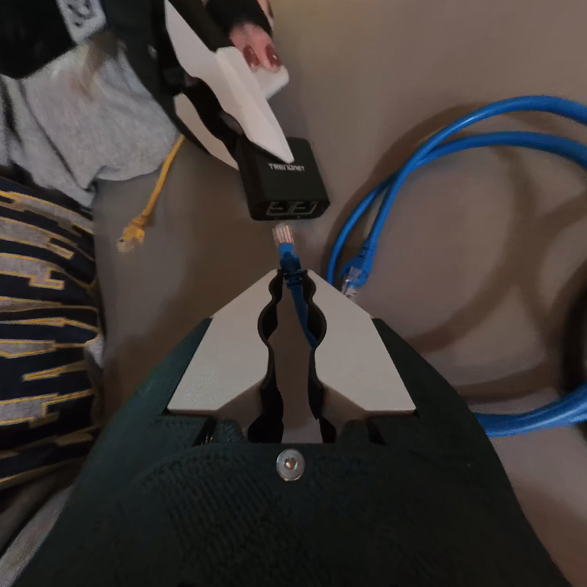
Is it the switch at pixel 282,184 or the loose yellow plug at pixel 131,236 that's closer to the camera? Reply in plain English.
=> Comparing how far the switch at pixel 282,184 and the loose yellow plug at pixel 131,236 are from the camera, the nearer is the switch.
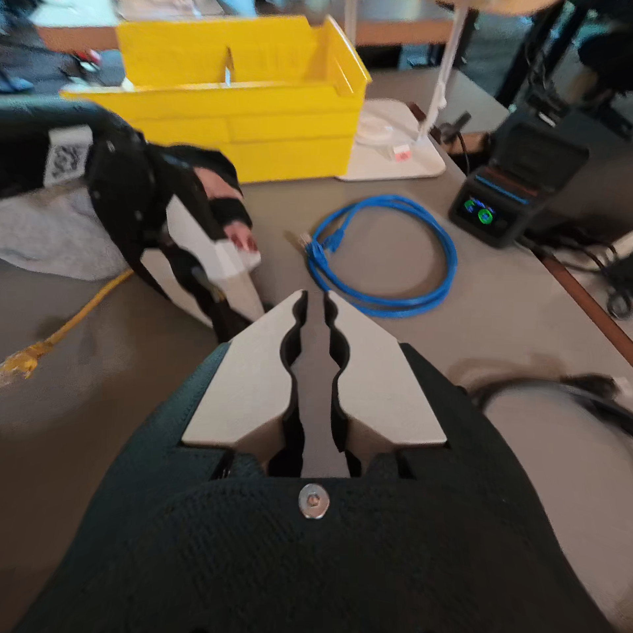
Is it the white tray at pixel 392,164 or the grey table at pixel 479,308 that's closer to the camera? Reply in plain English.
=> Comparing how far the white tray at pixel 392,164 and the grey table at pixel 479,308 are from the camera, the nearer is the grey table.
